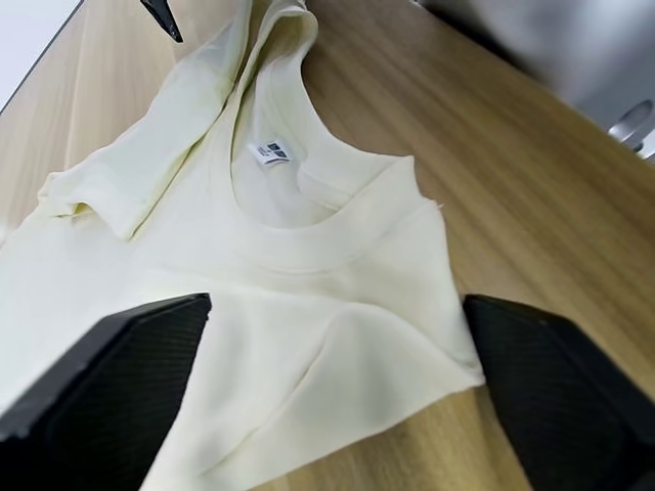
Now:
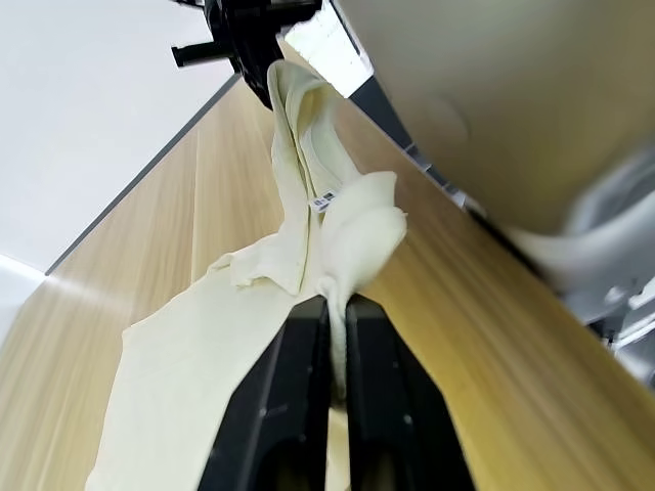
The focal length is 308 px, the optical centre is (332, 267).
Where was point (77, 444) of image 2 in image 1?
out of view
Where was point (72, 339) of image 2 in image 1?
out of view
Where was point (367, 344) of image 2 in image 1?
on the gripper
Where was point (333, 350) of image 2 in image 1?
moved
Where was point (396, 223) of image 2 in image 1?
moved
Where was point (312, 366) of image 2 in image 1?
on the gripper
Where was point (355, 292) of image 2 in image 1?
on the gripper
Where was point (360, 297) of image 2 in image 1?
on the gripper
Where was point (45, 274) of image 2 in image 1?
out of view
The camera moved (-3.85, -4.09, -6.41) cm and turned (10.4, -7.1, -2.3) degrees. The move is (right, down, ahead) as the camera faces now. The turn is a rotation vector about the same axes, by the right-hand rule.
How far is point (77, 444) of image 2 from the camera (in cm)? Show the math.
In image 1: out of view, so can't triangulate
Depth by eye ≈ 33.7 cm
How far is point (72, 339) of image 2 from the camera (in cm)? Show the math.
In image 1: out of view, so can't triangulate
Depth by eye ≈ 47.9 cm
